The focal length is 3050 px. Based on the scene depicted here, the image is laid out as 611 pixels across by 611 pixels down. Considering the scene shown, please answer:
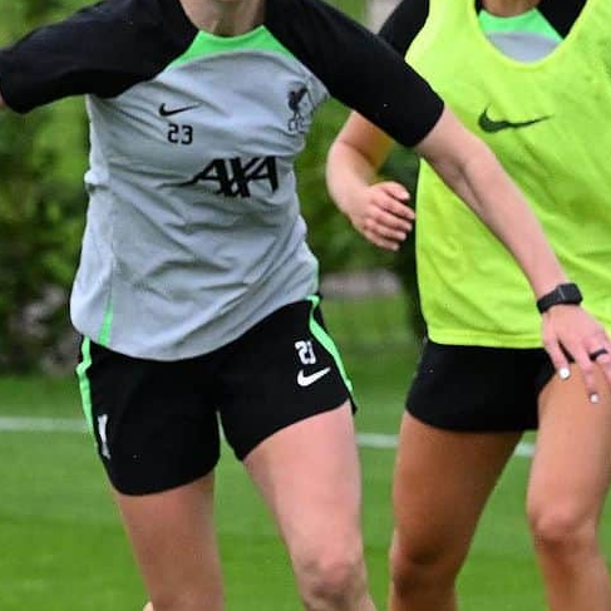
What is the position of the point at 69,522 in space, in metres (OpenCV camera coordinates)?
(-0.87, 0.80, 11.25)

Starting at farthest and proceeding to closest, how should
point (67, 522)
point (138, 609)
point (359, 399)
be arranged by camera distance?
point (359, 399)
point (67, 522)
point (138, 609)

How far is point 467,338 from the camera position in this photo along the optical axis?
657cm

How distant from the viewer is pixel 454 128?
5931 mm

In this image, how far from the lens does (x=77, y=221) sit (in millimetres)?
15803

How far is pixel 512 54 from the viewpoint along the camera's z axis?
21.5 ft

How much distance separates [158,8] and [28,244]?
32.2 ft

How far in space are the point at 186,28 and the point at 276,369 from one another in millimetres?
723

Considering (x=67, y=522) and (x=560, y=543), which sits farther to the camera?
(x=67, y=522)

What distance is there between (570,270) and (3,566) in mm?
4208

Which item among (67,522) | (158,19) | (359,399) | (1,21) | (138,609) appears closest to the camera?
(158,19)

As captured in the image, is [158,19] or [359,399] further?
[359,399]

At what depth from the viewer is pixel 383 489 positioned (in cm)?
1203

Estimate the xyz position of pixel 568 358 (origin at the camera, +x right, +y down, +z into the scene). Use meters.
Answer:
(0.50, 0.10, 5.77)

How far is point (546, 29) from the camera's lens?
6.54 meters

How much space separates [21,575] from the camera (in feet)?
33.3

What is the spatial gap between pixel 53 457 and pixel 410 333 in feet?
12.5

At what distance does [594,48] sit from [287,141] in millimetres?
848

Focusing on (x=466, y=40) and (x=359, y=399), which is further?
(x=359, y=399)

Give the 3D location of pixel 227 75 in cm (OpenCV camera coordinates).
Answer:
(-15, -44, 592)

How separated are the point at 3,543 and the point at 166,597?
4.43m

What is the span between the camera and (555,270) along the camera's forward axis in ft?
19.0

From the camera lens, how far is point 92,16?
5.91 meters
